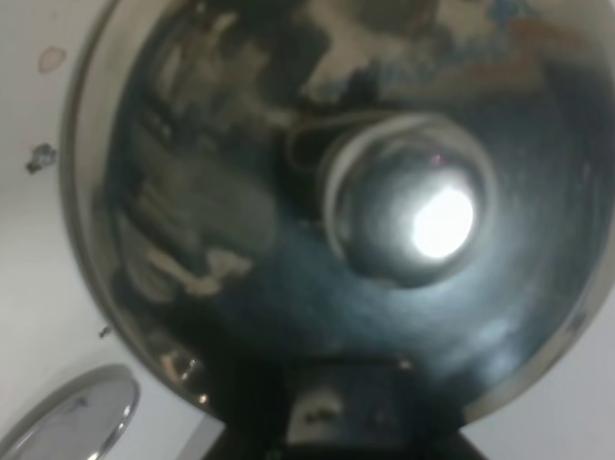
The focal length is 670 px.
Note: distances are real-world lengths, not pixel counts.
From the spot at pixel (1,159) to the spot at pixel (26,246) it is 42 mm.
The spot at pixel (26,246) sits 224 mm from the camera.
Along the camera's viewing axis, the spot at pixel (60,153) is 210 mm out.
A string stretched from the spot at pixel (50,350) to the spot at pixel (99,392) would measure 61 mm.
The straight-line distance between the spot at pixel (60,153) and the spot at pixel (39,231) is 31 mm.
